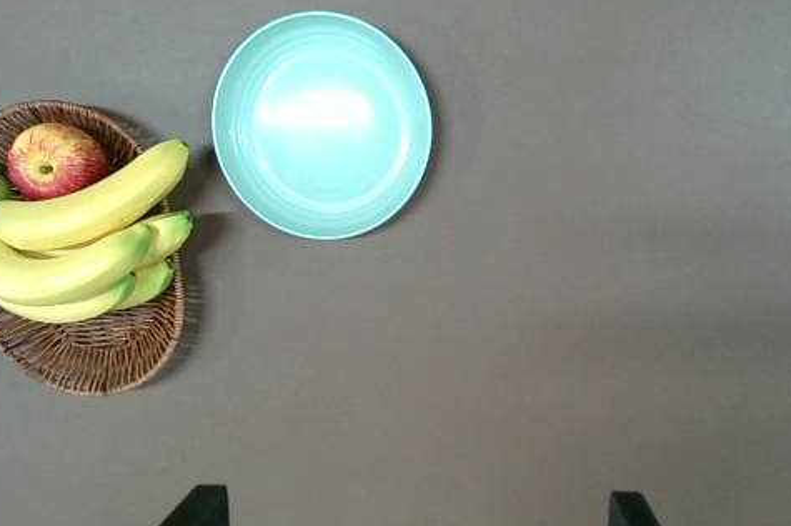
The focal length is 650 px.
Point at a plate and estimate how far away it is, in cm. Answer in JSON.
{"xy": [318, 117], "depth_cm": 58.9}
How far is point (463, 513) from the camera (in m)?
0.676
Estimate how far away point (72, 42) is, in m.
0.590
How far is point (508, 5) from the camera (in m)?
0.568
